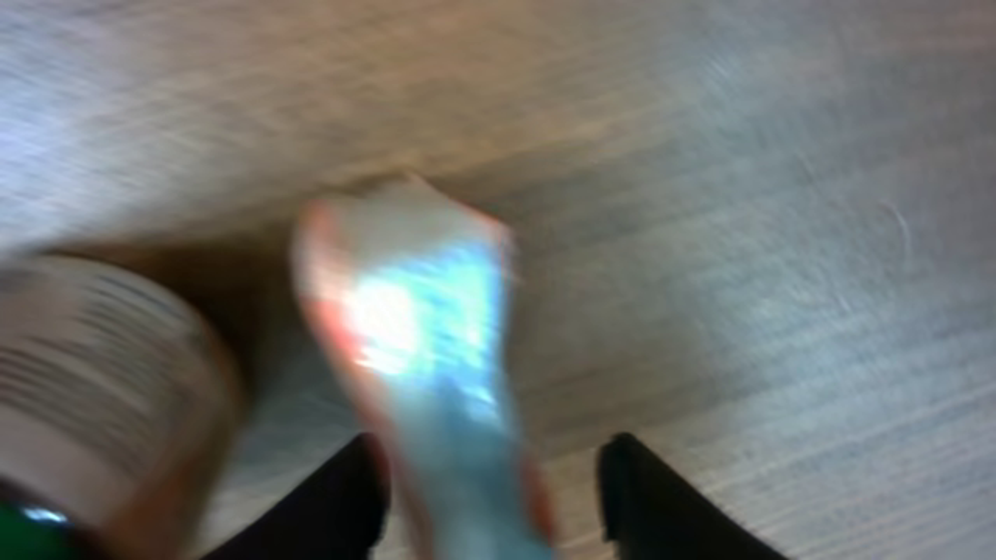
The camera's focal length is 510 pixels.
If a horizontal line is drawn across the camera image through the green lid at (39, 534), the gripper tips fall above it.
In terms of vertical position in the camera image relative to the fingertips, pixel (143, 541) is further down.
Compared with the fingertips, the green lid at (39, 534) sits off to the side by 62mm to the left.
